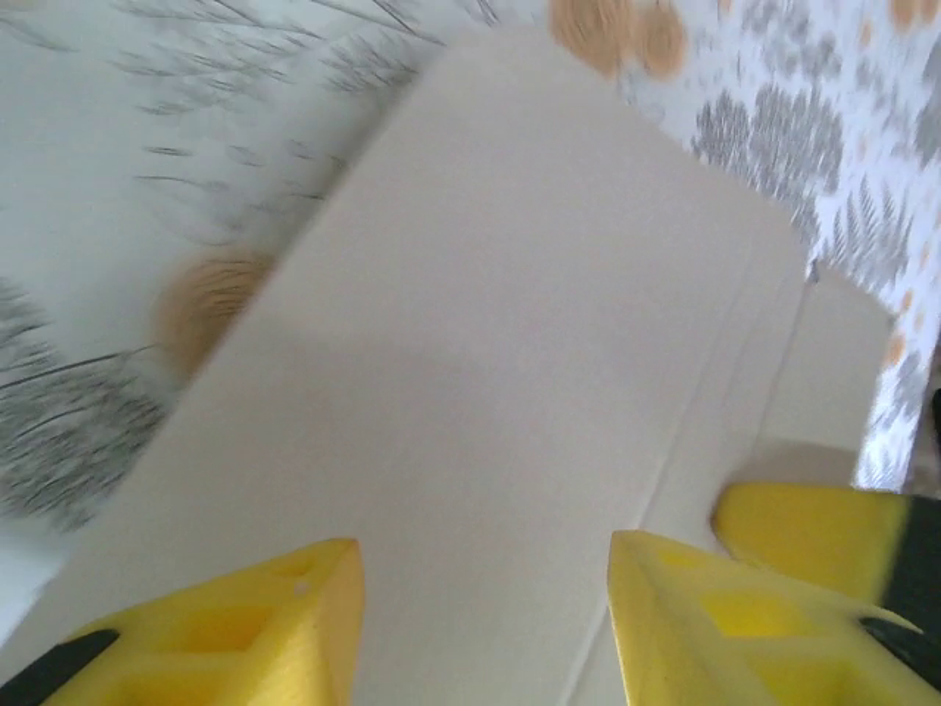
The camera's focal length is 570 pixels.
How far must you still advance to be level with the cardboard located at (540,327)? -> 0.080 metres
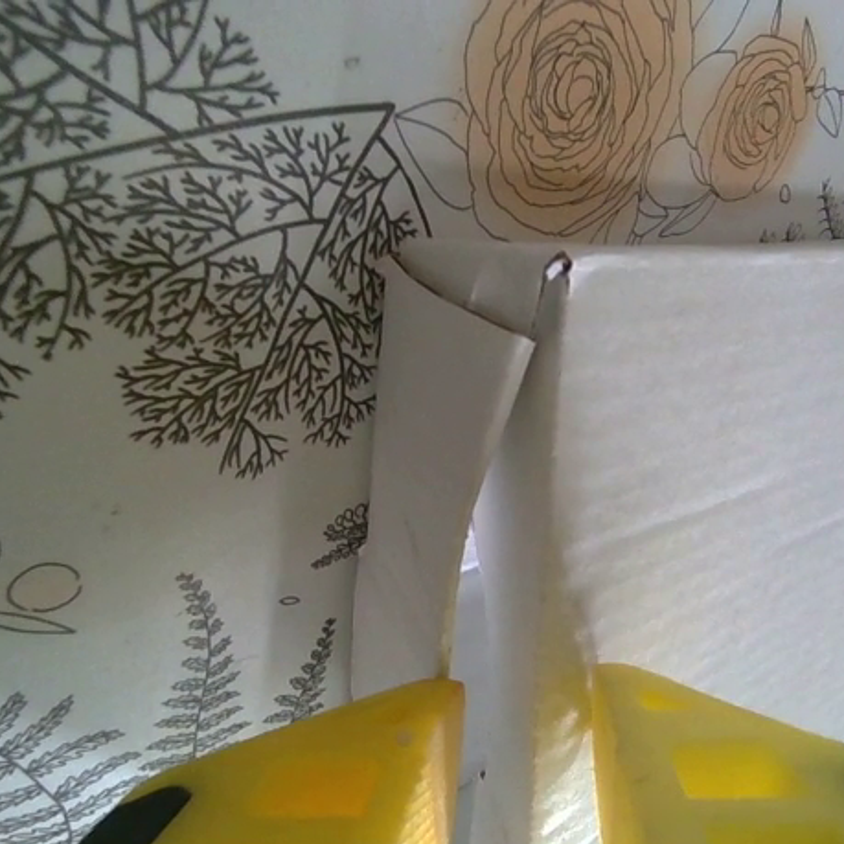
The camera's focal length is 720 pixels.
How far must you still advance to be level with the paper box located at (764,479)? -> 0.026 metres
